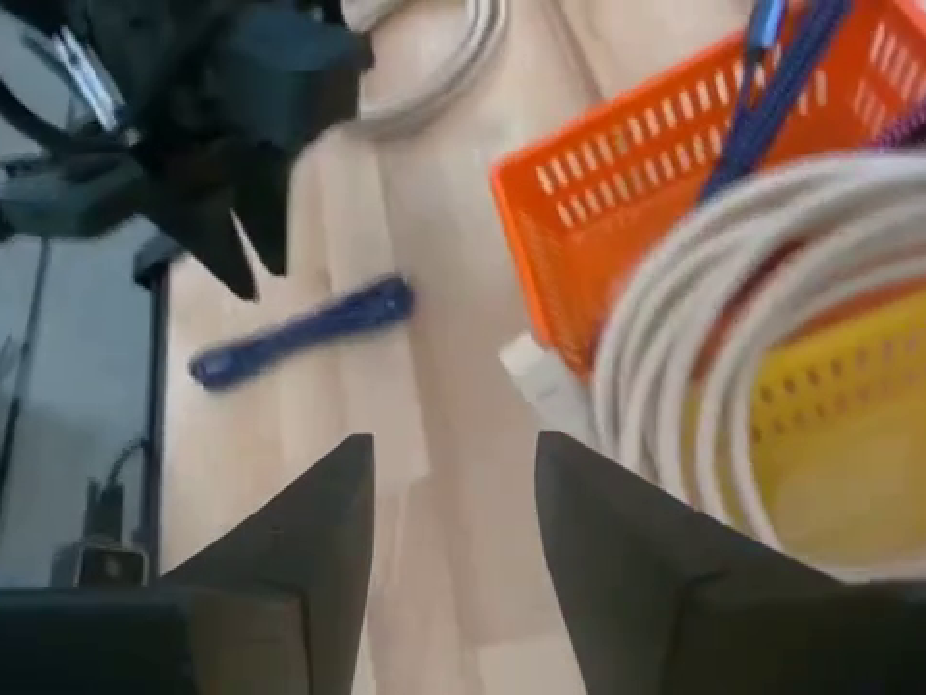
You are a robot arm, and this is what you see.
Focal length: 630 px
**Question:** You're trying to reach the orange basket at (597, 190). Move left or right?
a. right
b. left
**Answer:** a.

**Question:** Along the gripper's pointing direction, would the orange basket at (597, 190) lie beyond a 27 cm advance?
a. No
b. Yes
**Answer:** a.

